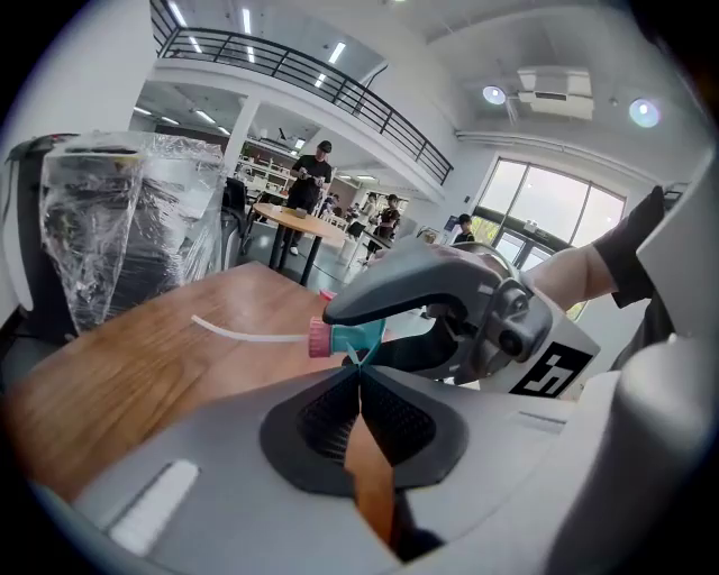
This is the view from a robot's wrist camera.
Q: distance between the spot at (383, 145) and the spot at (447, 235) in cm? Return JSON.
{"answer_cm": 274}
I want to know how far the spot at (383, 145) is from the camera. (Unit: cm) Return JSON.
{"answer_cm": 303}
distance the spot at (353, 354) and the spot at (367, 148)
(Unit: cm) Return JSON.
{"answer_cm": 408}
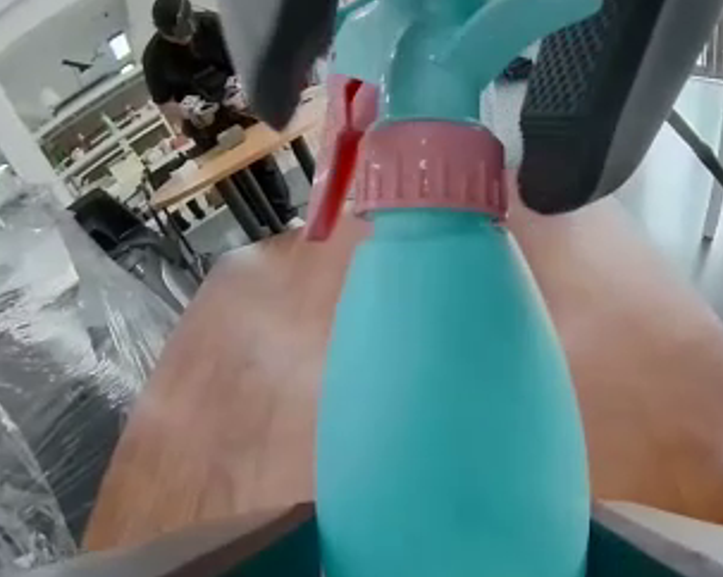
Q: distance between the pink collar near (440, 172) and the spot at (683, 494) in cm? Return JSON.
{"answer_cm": 21}
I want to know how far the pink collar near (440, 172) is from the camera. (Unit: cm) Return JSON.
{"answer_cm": 6}
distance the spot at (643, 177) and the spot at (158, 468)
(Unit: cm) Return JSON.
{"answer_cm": 208}
